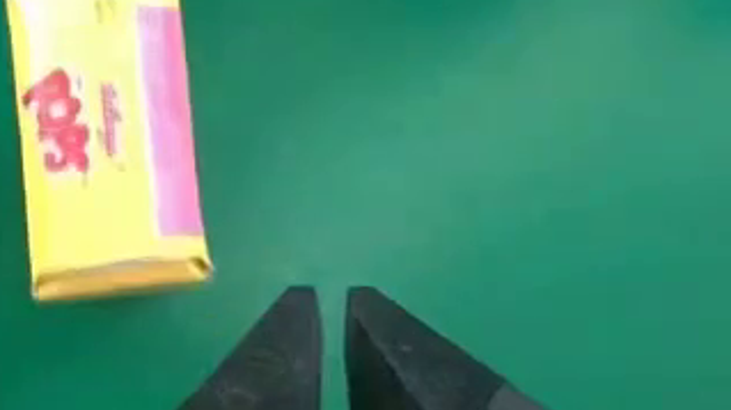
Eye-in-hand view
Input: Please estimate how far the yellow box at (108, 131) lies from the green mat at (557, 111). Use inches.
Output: 9.5 inches
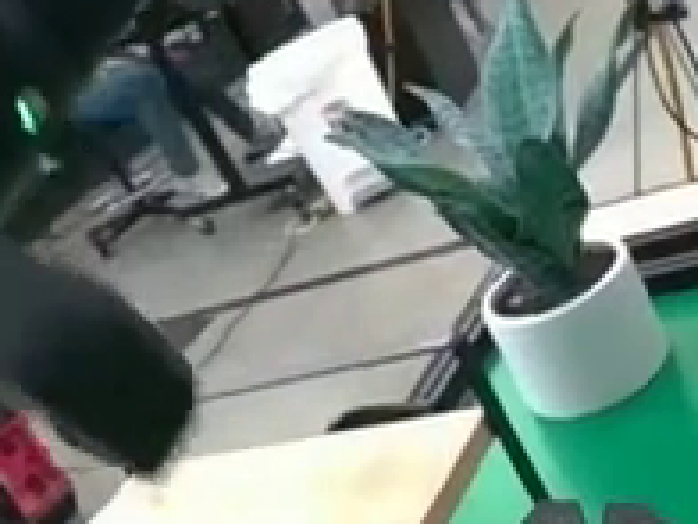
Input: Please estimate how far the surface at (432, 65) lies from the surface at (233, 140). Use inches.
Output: 37.0 inches
